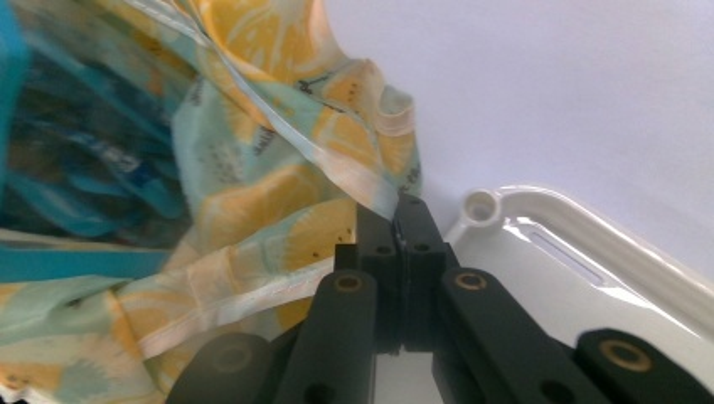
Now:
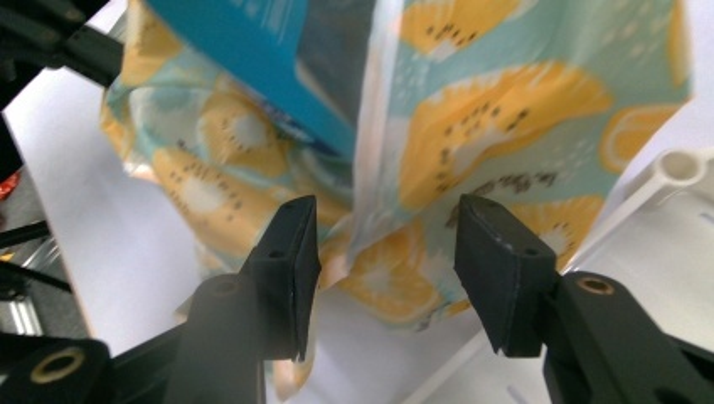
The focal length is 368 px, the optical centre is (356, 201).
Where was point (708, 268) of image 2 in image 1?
[536, 288]
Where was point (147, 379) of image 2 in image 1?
on the gripper
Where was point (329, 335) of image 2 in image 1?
hidden
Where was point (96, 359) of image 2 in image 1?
on the gripper
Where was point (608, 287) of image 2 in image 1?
on the gripper
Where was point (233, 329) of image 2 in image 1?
on the gripper
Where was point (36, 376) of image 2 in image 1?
on the gripper
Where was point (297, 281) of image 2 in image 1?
on the gripper
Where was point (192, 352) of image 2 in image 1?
on the gripper
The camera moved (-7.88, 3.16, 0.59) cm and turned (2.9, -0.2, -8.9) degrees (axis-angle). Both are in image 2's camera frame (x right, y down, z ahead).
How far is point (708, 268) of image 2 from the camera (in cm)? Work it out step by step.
In image 1: (536, 288)
Lens distortion: small
With the camera's turn undone = (536, 288) rotated by (-2.9, 0.2, 8.9) degrees = (523, 336)
Disparity in x = 523 − 708 = -185 px
Pixels from centre = 523 − 356 = 167 px
Depth = (focal length × move right − pixels from centre × move ahead) ÷ disparity = (368 × (-7.88) − 167 × 0.59) ÷ (-185) = (-2899.84 − 98.53) ÷ (-185) = -2998.37 ÷ (-185) = 16.2 cm
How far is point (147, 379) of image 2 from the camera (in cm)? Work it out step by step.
In image 1: it moves with the camera, so can't triangulate
Depth by eye ≈ 5.9 cm
